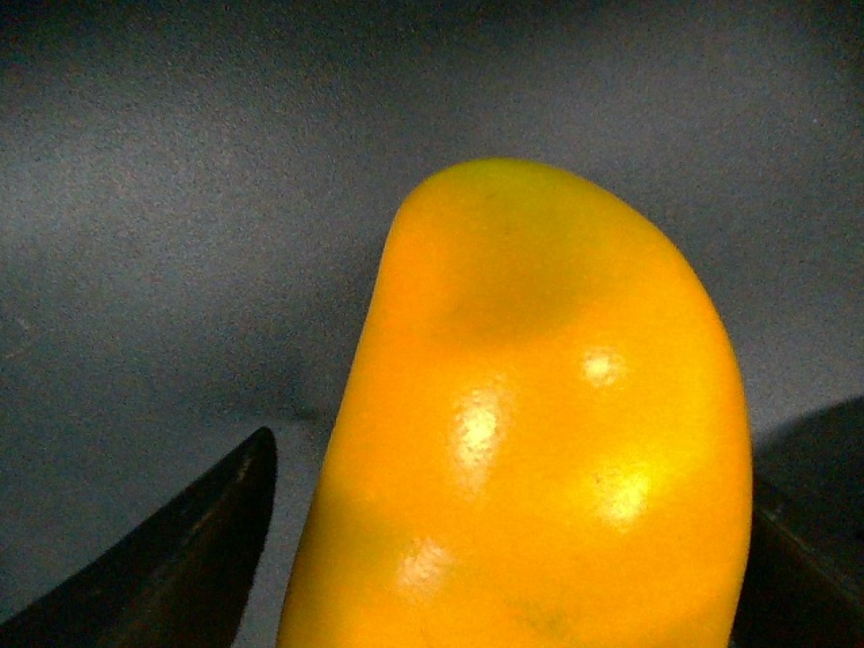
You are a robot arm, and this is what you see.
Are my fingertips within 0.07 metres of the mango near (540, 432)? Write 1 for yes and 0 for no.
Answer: 1
